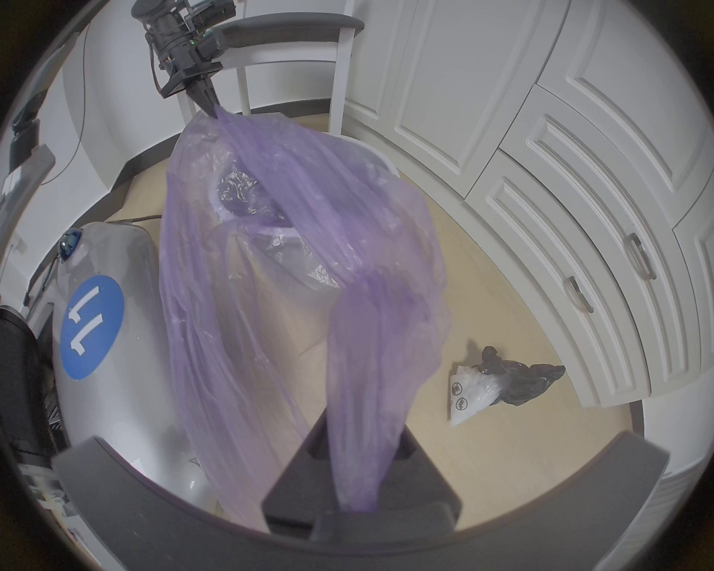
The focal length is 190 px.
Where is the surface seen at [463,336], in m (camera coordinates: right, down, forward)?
(0.241, 0.114, 0.392)

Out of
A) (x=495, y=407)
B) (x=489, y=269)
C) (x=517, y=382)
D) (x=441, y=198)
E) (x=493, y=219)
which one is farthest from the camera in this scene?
(x=441, y=198)

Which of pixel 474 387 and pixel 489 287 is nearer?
pixel 474 387

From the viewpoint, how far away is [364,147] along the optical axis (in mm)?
246

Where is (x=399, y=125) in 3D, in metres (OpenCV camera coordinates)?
(0.146, -0.557, 0.539)

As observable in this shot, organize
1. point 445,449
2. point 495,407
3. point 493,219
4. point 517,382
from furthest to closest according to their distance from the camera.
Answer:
point 493,219, point 495,407, point 445,449, point 517,382

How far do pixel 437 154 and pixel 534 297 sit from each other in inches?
20.00

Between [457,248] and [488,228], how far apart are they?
0.11 metres

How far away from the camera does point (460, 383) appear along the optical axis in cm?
30.8

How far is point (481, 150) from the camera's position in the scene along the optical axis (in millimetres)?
373

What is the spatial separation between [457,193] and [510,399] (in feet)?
1.79

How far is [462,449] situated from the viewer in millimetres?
279

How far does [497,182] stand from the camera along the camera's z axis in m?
0.39

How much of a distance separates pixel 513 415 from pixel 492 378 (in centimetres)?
18.7

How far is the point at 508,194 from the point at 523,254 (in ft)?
0.53

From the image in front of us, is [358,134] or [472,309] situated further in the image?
[358,134]

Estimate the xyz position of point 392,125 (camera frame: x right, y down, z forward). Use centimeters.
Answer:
(12.5, -57.5, 55.7)

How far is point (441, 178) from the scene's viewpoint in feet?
1.71

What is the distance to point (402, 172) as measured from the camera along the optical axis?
2.128ft

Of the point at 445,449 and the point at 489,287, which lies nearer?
the point at 445,449

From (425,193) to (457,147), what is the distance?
0.661 feet

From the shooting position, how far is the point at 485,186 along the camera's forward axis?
1.371ft

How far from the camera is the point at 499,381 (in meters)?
0.26
